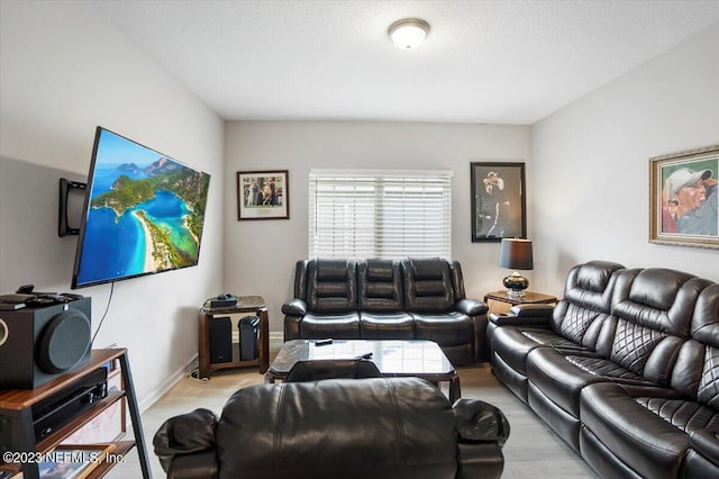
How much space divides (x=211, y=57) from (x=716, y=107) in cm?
360

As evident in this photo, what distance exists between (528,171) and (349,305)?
9.42 feet

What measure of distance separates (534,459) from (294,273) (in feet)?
9.68

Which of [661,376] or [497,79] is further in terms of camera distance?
[497,79]

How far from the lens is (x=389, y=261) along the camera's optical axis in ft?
13.4

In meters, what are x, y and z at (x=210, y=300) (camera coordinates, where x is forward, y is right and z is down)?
(3.43, -1.47, 0.60)

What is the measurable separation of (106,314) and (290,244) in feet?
7.60

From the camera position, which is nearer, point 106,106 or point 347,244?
point 106,106

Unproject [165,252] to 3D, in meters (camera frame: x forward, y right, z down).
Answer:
(2.51, -1.40, 0.09)

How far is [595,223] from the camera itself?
3400 mm

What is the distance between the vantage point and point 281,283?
4.35 metres

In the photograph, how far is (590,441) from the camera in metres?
1.90

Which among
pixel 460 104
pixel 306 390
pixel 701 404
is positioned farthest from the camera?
pixel 460 104

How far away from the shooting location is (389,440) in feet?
2.36

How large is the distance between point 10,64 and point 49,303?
3.78 ft

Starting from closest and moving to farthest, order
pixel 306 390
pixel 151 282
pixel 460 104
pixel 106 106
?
pixel 306 390, pixel 106 106, pixel 151 282, pixel 460 104

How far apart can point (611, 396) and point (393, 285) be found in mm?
2342

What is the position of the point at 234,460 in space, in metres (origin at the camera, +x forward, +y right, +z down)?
(0.70, -0.25, 0.44)

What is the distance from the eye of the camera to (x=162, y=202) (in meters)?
2.39

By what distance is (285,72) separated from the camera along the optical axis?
2.98 meters

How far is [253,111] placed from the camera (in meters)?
3.98

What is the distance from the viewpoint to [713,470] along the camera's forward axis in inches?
50.4

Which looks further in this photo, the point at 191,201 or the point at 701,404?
the point at 191,201
